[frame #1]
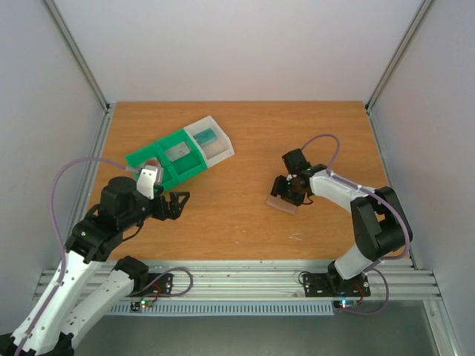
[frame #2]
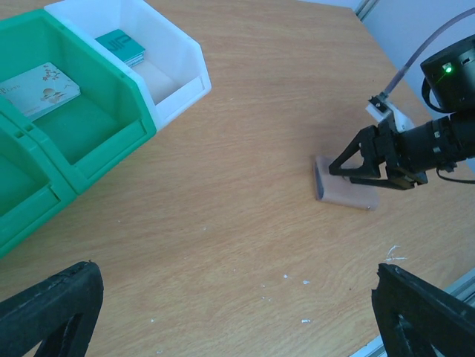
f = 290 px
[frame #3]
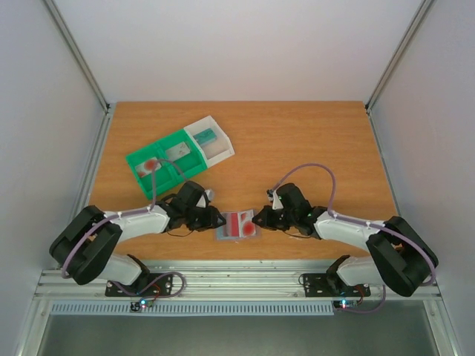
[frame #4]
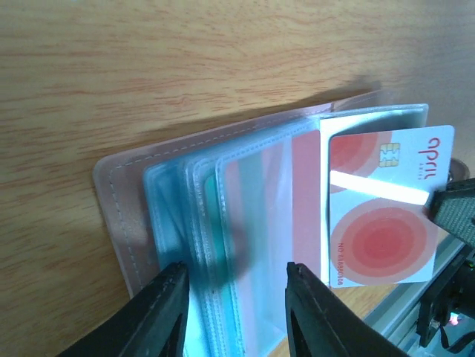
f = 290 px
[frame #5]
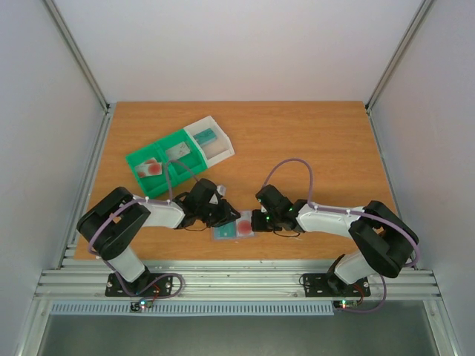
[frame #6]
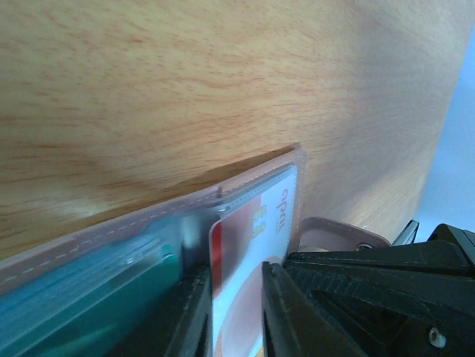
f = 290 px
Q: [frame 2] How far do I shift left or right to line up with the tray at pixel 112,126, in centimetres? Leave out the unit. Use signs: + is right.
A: -16.3
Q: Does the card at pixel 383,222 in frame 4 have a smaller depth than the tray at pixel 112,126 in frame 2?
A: Yes.
